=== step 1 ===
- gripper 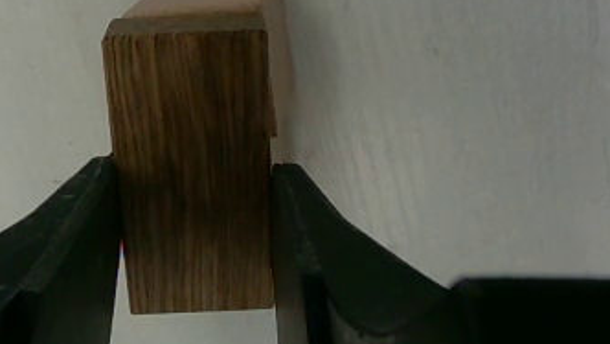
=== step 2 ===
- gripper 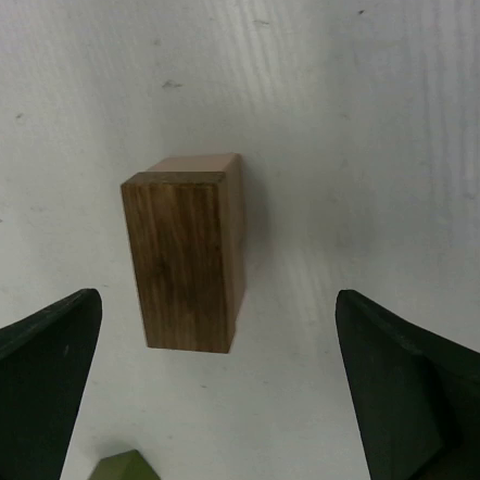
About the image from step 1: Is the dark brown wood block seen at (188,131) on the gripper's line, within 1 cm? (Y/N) N
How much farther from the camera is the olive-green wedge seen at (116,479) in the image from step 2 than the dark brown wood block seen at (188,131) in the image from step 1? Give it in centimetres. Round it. 9
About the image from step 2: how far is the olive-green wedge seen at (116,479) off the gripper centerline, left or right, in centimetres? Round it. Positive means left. 5
